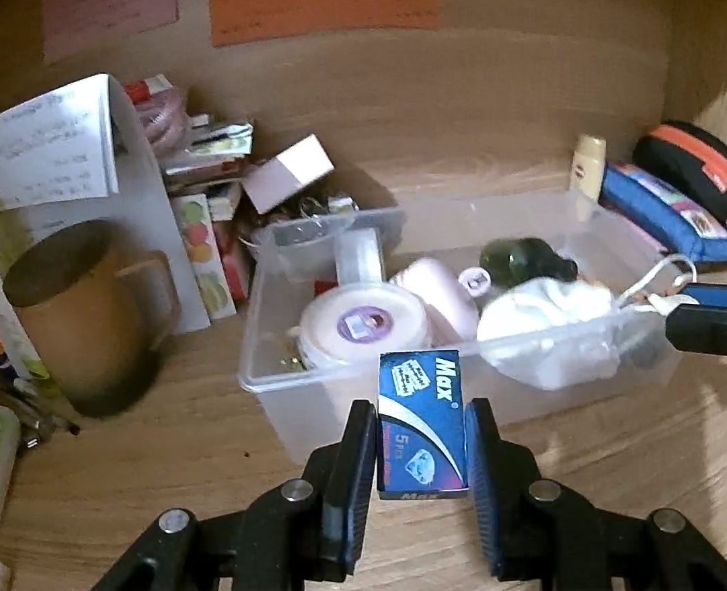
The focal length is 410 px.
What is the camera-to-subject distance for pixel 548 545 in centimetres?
6.1

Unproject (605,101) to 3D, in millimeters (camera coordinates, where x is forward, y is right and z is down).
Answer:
(387, 275, -234)

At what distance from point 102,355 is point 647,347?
0.34 meters

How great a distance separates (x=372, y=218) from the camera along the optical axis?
11.95 inches

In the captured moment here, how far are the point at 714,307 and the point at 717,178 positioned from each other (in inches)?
11.99

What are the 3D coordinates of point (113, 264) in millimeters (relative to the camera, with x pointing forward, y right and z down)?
(233, -163, -21)

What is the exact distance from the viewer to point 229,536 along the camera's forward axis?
0.07m

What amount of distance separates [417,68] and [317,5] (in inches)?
4.53

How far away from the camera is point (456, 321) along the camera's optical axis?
0.23 metres

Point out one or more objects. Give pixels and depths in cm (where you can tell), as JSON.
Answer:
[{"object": "clear plastic bin", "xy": [276, 392]}, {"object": "brown mug", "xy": [81, 311], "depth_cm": 21.0}]

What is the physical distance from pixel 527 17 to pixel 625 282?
0.29 metres

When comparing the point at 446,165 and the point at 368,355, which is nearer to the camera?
the point at 368,355

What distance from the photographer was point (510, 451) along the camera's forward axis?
89mm

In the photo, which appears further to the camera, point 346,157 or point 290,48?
point 346,157

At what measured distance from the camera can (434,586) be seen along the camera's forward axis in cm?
15.3

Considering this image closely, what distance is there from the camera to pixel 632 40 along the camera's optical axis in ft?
1.12

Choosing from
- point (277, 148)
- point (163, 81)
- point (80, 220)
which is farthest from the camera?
point (277, 148)

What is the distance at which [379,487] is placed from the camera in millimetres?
110
